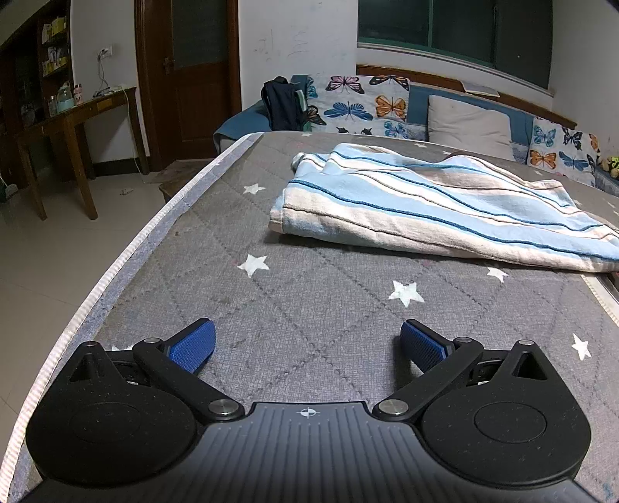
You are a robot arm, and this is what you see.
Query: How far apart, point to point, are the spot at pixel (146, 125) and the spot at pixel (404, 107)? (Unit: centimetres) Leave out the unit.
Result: 189.6
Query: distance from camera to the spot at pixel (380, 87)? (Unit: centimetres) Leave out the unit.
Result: 142.0
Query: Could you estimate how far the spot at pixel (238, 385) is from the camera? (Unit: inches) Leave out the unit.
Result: 5.1
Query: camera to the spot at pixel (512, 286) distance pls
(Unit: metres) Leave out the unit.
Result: 0.184
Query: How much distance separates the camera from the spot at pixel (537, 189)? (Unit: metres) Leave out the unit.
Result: 0.297
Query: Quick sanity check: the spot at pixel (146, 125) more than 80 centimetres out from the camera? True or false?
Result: True.
